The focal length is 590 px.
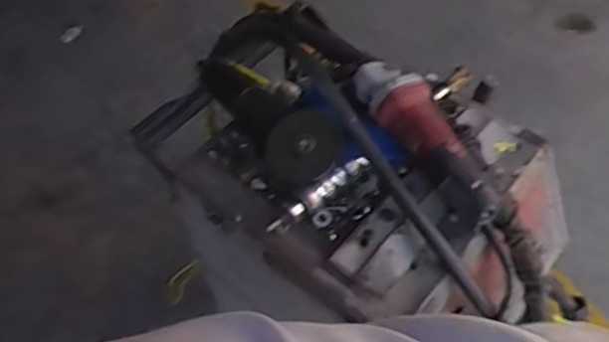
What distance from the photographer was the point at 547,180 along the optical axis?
853 millimetres

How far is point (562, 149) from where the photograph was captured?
1856 mm

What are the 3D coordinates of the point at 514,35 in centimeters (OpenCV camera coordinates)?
(77.1, -49.8, 216.7)

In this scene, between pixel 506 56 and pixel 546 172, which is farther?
pixel 506 56

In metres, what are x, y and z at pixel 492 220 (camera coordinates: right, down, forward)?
(0.231, 0.061, 0.728)

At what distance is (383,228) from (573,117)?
1448mm

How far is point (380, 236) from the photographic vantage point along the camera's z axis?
724 mm

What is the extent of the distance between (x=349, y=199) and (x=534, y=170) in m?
0.272

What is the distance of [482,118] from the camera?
0.847 m

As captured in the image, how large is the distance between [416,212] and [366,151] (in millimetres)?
103

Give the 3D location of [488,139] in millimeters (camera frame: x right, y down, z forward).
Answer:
(260, -44, 839)

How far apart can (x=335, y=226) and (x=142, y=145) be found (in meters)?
0.302

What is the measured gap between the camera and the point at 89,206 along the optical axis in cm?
184.3

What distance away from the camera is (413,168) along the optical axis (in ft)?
2.615

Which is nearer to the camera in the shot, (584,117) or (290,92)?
(290,92)

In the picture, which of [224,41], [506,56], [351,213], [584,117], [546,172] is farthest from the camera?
[506,56]

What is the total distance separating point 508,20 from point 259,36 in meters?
1.561

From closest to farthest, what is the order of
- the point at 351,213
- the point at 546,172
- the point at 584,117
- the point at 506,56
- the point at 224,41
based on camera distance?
the point at 351,213 < the point at 546,172 < the point at 224,41 < the point at 584,117 < the point at 506,56

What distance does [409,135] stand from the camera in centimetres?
78.0

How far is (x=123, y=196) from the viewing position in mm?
1870

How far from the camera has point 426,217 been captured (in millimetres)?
761

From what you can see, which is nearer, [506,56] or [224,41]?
[224,41]

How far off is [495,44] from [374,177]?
5.356 ft
